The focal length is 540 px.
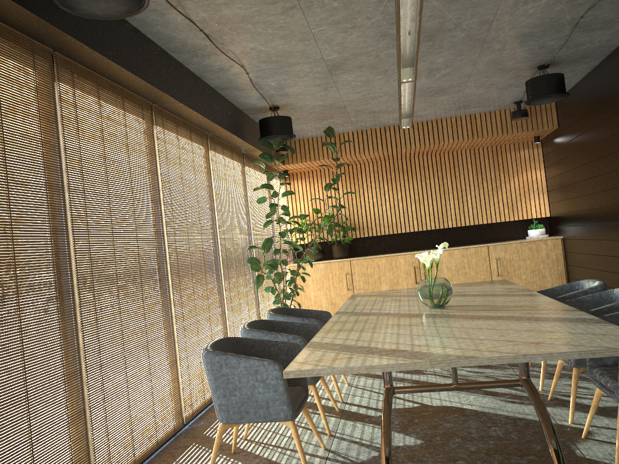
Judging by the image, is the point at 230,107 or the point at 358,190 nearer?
the point at 230,107

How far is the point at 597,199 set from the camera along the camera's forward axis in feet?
24.4

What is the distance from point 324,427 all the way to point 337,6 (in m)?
3.54

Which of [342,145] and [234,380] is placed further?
[342,145]

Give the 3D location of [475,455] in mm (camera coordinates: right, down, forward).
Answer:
(1148, 1546, 3710)

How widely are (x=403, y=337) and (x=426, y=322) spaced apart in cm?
54

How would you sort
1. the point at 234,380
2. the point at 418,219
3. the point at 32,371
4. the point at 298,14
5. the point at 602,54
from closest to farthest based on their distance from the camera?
1. the point at 32,371
2. the point at 234,380
3. the point at 298,14
4. the point at 602,54
5. the point at 418,219

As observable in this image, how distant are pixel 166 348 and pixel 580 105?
21.6 feet

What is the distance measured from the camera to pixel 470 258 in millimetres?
9529

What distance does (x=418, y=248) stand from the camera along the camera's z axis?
10478 mm

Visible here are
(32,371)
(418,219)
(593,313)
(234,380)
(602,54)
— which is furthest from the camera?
(418,219)

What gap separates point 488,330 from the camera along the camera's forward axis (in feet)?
10.8

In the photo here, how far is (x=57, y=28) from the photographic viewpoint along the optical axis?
330cm

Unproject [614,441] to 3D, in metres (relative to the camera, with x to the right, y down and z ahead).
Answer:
(2.10, 1.44, 3.69)

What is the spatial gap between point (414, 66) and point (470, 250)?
5913 millimetres

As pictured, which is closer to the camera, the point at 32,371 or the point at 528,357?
the point at 528,357

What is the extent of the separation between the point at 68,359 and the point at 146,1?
2.25m

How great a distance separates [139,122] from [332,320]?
2.44m

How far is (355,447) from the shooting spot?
161 inches

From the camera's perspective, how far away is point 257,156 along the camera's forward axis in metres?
8.46

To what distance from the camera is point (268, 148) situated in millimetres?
7101

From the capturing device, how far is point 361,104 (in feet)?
25.1

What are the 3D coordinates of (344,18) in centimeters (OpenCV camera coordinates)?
(31, -185, 465)
